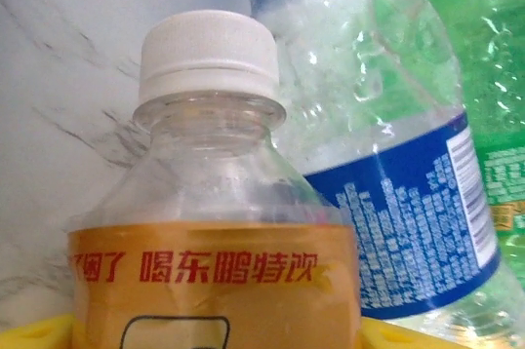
With 12 o'clock as straight ahead, which is closer to the direction of the green bottle at (482, 15) for a viewer in front of the camera looking back at it: 9 o'clock or 3 o'clock?
A. 9 o'clock
B. 3 o'clock
A
When the ribbed white cap at (198, 51) and the green bottle at (482, 15) are slid together sideways, which edge of the green bottle at (482, 15) makes contact, right or left?
A. right
B. left
B
By the rule that equal-sized things look smaller with distance, which of two equal-sized objects at these positions would seem largest, the green bottle at (482, 15) or the ribbed white cap at (198, 51)?
A. the green bottle
B. the ribbed white cap
B
